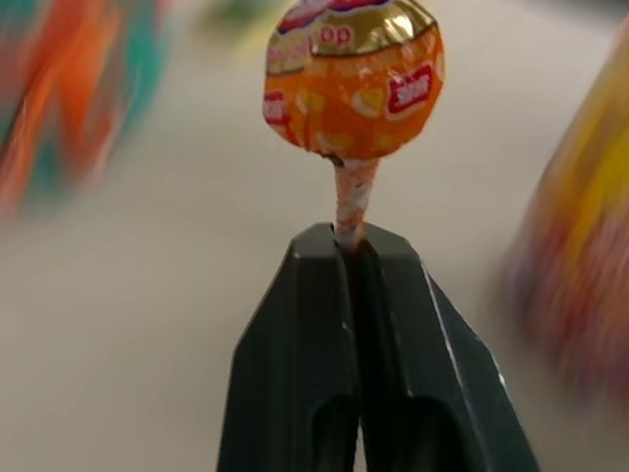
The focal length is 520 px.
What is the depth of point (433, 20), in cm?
8.2
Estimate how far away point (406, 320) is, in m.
0.066
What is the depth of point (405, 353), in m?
0.062
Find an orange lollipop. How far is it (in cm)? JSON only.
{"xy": [354, 68], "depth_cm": 7.6}
